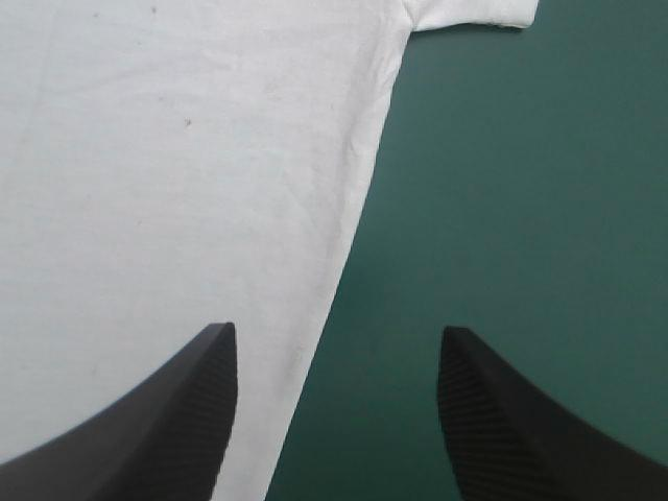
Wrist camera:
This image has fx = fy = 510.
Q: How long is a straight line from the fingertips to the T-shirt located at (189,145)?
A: Something like 154 millimetres.
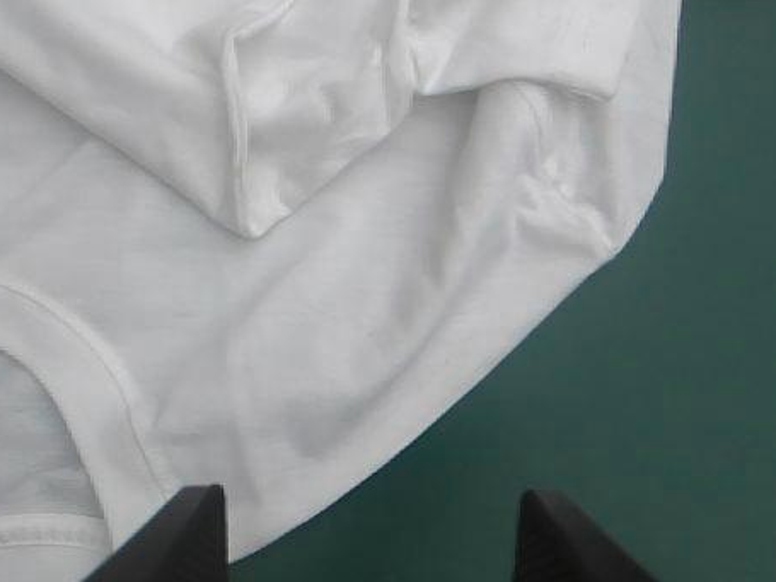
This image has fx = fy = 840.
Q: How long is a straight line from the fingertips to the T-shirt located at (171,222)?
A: Something like 182 millimetres.
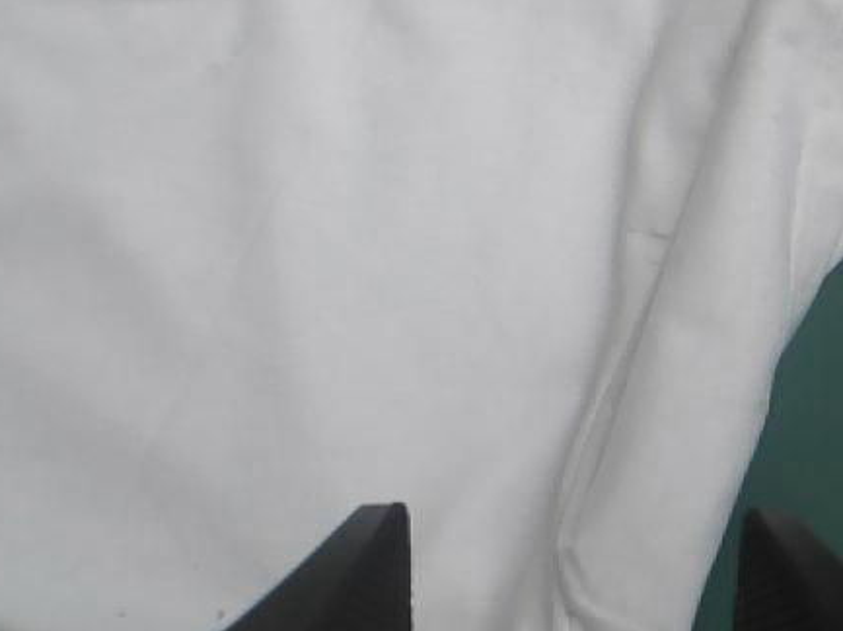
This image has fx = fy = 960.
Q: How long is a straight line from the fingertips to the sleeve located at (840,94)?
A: Something like 186 millimetres.
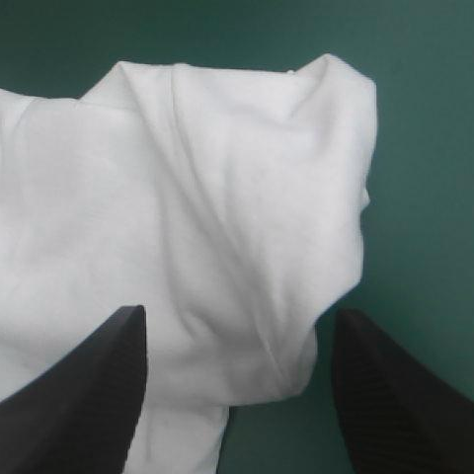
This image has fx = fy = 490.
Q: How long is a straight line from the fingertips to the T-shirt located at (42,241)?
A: Something like 127 millimetres.
